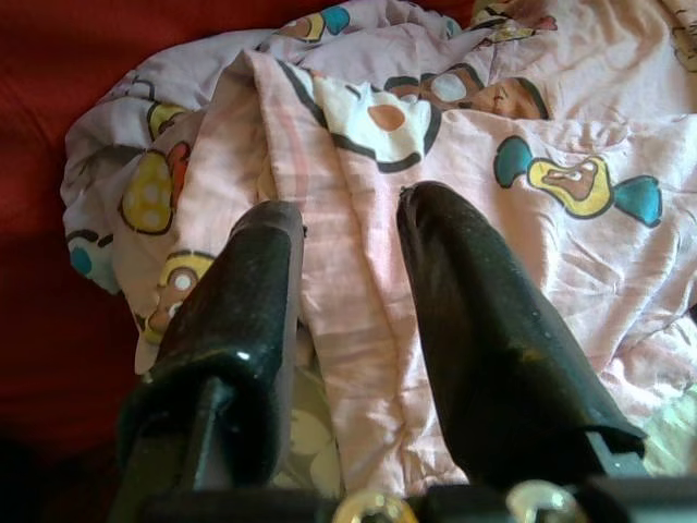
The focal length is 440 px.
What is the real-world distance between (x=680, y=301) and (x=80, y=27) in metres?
0.512

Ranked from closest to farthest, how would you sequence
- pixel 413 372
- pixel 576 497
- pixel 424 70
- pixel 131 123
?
pixel 576 497
pixel 413 372
pixel 131 123
pixel 424 70

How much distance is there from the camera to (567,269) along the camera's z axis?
321mm

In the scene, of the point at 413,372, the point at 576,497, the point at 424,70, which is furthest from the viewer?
the point at 424,70

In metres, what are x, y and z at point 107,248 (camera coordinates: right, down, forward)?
(-0.216, -0.008, 0.393)

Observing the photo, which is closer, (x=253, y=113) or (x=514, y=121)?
(x=253, y=113)

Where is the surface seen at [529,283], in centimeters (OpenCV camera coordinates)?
(3.0, 0.4, 7.0)

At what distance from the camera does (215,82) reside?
1.350ft

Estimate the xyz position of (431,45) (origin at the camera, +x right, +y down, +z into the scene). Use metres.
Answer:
(0.111, -0.269, 0.543)

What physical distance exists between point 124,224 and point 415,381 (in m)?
0.270

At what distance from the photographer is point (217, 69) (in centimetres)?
42.0

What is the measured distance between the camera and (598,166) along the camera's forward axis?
0.361 m

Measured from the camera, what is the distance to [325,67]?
1.352 ft

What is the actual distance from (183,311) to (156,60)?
16.62 inches

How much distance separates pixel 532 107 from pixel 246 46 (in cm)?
30.3

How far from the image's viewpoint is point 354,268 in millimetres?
299

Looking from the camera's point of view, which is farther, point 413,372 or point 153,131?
point 153,131

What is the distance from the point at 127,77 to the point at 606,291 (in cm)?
45.1

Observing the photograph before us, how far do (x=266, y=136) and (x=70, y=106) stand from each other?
0.722ft

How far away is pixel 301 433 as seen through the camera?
33.2cm

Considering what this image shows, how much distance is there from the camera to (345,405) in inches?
11.72

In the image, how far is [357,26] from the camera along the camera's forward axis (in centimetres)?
50.1

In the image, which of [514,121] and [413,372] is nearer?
[413,372]
